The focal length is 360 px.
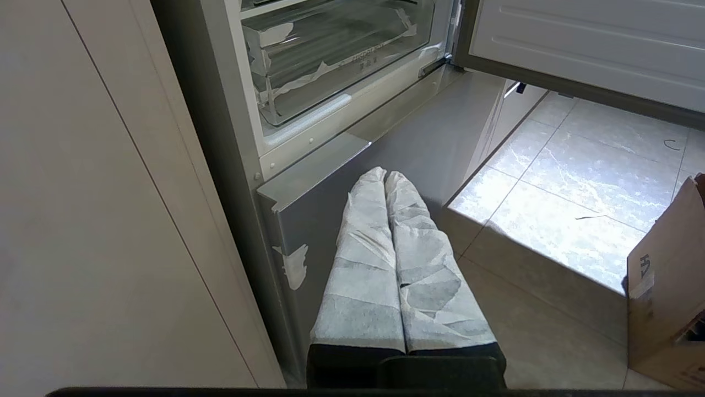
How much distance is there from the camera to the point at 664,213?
3.956ft

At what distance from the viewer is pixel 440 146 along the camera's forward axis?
868mm

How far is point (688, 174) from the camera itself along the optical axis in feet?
5.680

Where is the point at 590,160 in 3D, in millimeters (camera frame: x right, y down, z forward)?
(1225, -198, 1826)

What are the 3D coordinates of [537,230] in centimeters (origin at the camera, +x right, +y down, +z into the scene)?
(78.3, 13.0, 149.3)

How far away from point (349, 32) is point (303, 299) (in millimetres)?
457

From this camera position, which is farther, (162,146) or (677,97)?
(677,97)

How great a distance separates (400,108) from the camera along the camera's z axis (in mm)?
675

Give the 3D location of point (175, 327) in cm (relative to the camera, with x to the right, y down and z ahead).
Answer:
(-26.0, 19.2, 54.4)

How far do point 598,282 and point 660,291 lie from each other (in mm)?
251

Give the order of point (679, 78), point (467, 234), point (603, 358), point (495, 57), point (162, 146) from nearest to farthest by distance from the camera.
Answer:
point (162, 146) < point (679, 78) < point (495, 57) < point (603, 358) < point (467, 234)

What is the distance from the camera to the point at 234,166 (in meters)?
0.486

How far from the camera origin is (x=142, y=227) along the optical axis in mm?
423

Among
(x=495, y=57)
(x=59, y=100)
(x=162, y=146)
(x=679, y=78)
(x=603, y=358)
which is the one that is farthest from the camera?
(x=603, y=358)

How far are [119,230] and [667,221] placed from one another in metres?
1.509

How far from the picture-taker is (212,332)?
61.9 cm

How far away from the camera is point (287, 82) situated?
506 mm

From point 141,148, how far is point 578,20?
26.98 inches

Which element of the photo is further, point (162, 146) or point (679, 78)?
point (679, 78)

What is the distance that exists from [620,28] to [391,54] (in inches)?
14.62

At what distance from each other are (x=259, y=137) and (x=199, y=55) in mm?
125

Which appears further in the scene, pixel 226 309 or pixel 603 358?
pixel 603 358

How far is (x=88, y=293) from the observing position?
0.407 meters
